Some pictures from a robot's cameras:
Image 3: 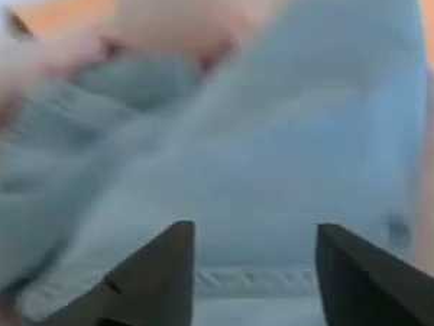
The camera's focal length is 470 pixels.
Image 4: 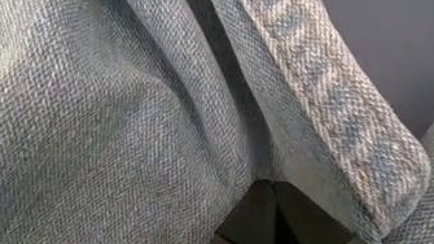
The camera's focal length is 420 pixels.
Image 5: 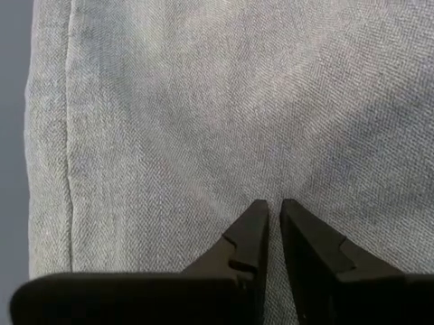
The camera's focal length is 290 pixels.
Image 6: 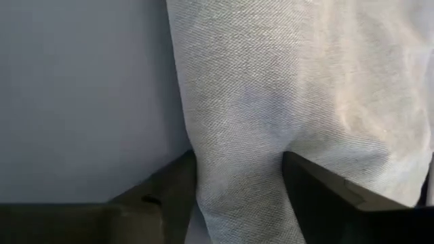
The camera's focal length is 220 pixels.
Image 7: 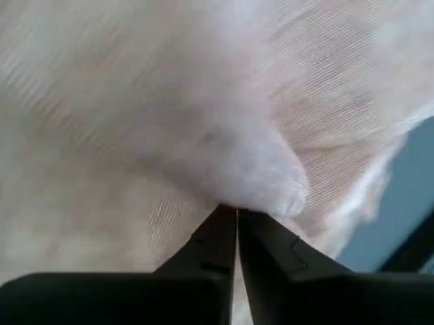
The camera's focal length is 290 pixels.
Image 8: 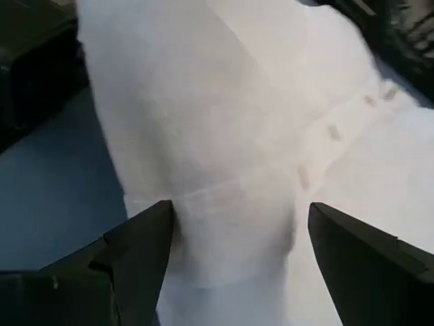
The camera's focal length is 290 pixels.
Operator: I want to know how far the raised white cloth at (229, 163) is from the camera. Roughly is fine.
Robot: 0.11 m
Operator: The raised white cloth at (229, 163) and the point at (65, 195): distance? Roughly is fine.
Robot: 0.08 m
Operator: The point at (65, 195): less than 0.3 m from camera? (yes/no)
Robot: Yes
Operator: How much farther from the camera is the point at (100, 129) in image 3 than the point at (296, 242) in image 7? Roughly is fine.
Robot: 0.25 m
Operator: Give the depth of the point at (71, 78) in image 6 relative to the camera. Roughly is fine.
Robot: 0.08 m
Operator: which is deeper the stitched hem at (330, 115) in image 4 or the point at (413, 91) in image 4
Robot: The point at (413, 91) in image 4
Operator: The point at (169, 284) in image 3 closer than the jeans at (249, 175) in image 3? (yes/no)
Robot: Yes
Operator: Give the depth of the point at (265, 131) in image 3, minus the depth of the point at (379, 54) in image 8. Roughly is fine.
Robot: -0.18 m
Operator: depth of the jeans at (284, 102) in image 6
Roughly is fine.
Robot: 0.10 m
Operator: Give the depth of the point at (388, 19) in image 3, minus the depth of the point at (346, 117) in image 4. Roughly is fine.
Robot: 0.19 m
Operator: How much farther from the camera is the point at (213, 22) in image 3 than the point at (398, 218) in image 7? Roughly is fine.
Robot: 0.21 m
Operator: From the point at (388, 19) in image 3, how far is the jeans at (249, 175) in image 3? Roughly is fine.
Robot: 0.12 m
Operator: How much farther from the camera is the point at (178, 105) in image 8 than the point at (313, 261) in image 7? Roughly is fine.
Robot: 0.04 m
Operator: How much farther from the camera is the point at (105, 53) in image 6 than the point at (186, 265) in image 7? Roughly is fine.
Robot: 0.03 m
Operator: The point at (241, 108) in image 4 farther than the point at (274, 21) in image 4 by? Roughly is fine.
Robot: 0.02 m
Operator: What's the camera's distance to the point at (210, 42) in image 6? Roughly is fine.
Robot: 0.09 m
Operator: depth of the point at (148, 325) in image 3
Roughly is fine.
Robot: 0.06 m
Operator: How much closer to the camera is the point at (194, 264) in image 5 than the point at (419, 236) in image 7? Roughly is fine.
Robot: 0.16 m
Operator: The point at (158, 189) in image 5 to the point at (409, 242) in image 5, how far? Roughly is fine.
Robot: 0.10 m
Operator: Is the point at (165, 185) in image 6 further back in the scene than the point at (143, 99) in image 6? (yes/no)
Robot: No
